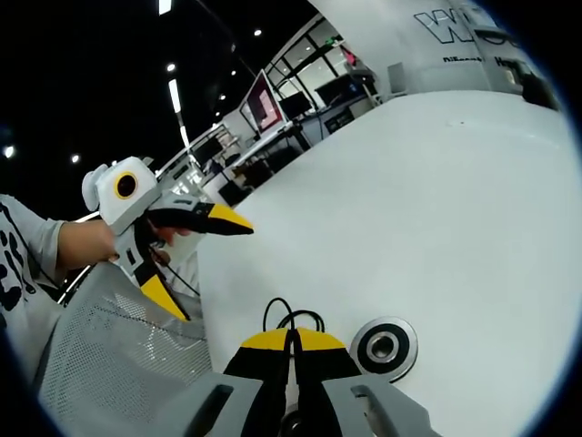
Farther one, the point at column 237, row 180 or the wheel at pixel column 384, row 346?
The more distant is the point at column 237, row 180.
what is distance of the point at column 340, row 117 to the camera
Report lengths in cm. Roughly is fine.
The depth is 162cm.
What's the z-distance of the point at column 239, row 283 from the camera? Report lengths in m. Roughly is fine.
The depth is 0.25m.
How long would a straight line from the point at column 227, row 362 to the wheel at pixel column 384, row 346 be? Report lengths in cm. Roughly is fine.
I get 15cm.
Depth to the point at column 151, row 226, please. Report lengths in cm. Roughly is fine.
19cm.
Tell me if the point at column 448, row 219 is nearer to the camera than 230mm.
Yes
